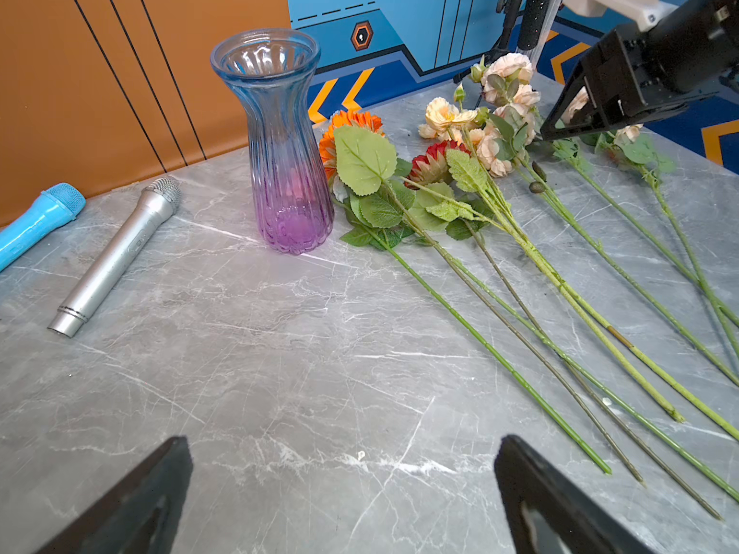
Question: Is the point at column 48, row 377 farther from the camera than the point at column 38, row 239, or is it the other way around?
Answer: The point at column 38, row 239.

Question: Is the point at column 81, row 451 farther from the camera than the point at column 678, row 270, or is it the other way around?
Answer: The point at column 678, row 270.

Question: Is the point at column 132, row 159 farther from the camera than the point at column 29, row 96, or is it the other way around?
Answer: The point at column 132, row 159.

